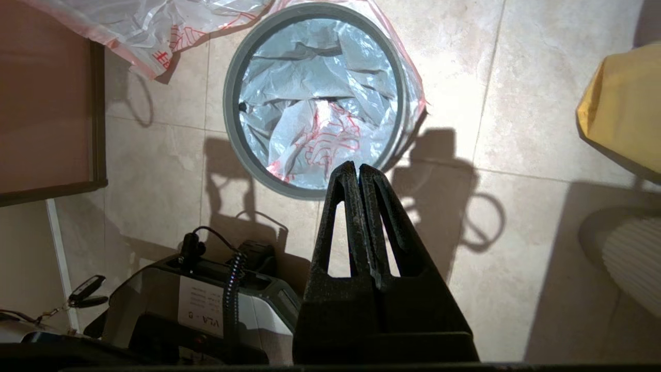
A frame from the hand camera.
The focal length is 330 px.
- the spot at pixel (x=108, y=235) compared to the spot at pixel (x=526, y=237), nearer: the spot at pixel (x=526, y=237)
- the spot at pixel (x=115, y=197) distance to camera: 36.1 inches
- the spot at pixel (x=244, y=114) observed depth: 19.1 inches
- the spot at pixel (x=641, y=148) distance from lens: 18.7 inches
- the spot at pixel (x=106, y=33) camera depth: 26.1 inches
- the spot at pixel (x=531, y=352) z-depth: 26.7 inches
